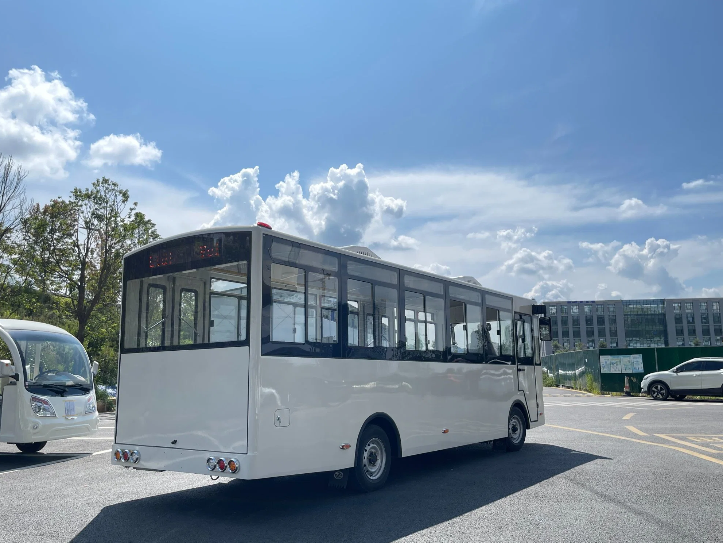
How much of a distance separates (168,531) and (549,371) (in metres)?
45.9

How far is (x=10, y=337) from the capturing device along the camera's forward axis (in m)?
11.3

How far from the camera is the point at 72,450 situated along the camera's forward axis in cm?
1260

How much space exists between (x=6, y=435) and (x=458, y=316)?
320 inches

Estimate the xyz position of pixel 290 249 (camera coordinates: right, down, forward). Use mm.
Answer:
(-811, -250, 7082)

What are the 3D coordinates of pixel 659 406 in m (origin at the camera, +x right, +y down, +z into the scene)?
(10.76, 4.88, 22.55)

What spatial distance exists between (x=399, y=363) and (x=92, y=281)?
80.0ft

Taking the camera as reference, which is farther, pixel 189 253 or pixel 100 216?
pixel 100 216

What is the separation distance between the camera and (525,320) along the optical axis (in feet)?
42.1

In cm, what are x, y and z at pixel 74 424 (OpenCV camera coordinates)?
(-528, 282, 1137)

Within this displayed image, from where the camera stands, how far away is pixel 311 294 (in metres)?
7.25

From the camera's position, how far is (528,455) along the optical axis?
11180mm

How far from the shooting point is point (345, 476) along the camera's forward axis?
7779mm

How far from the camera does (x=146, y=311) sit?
7.43 metres

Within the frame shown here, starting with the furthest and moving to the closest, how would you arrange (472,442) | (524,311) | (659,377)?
(659,377), (524,311), (472,442)

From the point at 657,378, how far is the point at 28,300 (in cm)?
2819

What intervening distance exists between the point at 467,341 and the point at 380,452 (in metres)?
3.00

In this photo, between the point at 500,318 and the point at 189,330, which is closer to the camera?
the point at 189,330

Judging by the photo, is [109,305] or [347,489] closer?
[347,489]

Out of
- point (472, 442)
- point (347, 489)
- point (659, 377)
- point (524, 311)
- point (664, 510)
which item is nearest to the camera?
point (664, 510)

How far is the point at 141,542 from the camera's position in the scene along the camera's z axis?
5.69m

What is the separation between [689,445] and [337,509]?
8.28 metres

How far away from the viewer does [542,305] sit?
13143mm
